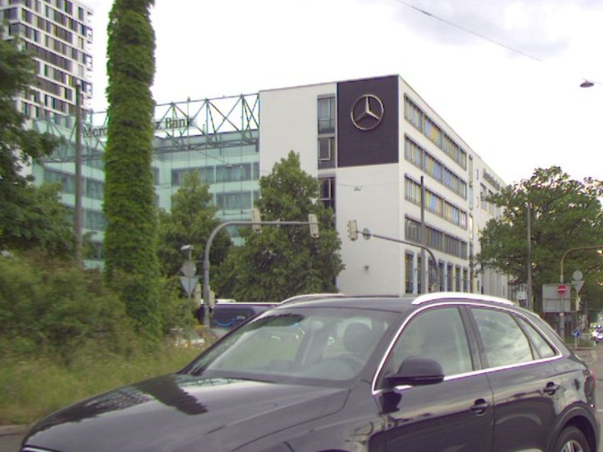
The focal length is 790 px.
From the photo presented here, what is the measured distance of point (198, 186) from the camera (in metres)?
66.1

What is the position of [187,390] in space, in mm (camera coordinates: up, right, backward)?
(-830, -589, -4110)

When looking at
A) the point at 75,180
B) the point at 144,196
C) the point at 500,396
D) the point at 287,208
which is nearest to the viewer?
the point at 500,396

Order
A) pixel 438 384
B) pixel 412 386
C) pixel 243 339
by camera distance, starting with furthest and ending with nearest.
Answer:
pixel 243 339
pixel 438 384
pixel 412 386

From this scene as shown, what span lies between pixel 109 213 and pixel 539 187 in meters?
55.0

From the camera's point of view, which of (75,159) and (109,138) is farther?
(75,159)

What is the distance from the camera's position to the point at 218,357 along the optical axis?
5.13 m

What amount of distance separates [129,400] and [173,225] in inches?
2368

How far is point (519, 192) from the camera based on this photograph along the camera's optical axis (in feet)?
222

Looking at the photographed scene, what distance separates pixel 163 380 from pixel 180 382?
201 mm

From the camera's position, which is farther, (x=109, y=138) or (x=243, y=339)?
(x=109, y=138)

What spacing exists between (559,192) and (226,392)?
68221 mm

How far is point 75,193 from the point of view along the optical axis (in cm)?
3533

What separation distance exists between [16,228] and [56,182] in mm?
50797

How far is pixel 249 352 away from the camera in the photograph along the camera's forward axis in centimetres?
533

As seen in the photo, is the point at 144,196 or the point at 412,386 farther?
the point at 144,196

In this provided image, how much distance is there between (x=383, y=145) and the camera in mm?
68606

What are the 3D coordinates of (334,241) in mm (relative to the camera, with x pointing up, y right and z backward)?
(-1180, 2622, -59824)

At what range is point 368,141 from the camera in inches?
2723

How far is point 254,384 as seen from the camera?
412 centimetres

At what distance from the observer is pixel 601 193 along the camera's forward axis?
66.2 meters

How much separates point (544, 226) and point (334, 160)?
19.0 meters

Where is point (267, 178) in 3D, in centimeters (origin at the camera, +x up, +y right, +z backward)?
(350, -253, -6205)
